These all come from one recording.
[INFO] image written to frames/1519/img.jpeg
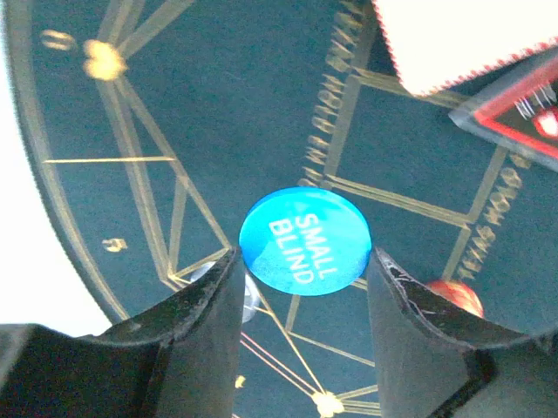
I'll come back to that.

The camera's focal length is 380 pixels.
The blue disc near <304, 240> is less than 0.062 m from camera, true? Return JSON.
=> {"result": false}
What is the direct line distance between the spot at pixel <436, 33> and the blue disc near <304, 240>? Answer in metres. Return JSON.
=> {"result_m": 0.122}
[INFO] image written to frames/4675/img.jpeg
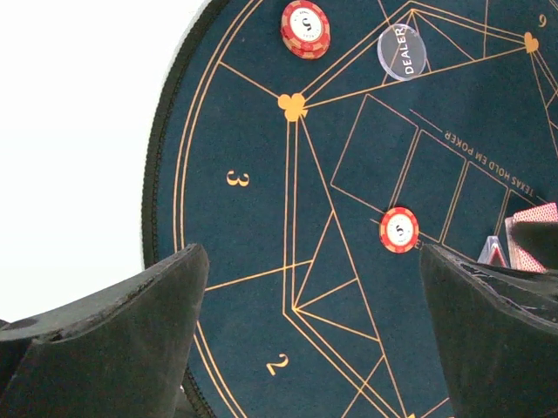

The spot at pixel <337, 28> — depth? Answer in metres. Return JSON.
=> {"result_m": 0.311}
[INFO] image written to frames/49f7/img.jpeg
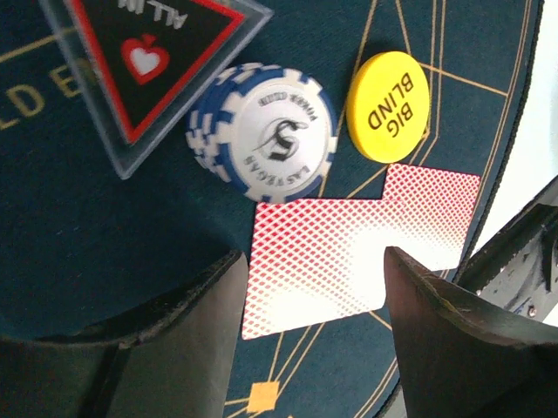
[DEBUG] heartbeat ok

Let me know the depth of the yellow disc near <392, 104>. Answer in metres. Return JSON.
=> {"result_m": 0.167}
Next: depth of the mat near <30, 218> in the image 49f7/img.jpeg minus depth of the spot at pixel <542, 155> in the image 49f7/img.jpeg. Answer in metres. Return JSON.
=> {"result_m": -0.166}
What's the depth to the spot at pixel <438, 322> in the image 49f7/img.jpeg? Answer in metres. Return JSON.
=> {"result_m": 0.076}
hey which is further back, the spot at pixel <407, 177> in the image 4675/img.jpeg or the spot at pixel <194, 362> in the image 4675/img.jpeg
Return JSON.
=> {"result": "spot at pixel <407, 177> in the image 4675/img.jpeg"}
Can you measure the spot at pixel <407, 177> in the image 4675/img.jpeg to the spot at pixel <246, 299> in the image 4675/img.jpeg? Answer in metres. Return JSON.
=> {"result_m": 0.175}
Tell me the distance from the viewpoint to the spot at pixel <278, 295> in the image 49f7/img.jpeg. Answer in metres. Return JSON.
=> {"result_m": 0.168}
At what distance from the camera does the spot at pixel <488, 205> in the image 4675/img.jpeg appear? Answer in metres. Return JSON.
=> {"result_m": 0.356}
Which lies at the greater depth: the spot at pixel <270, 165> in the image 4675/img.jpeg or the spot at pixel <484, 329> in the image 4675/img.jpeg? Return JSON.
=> {"result": "spot at pixel <270, 165> in the image 4675/img.jpeg"}
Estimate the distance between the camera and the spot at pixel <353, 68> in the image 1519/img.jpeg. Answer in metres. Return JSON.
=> {"result_m": 0.205}
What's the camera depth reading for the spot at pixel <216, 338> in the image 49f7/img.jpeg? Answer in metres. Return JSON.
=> {"result_m": 0.108}
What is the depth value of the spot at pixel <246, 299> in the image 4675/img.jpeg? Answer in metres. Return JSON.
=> {"result_m": 0.280}
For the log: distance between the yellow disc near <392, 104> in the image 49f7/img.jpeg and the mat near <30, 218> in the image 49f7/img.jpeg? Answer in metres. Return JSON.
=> {"result_m": 0.143}
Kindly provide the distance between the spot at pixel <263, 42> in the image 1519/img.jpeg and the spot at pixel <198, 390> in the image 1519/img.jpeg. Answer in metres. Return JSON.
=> {"result_m": 0.196}
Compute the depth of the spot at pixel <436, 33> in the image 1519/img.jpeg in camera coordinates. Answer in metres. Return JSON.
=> {"result_m": 0.172}
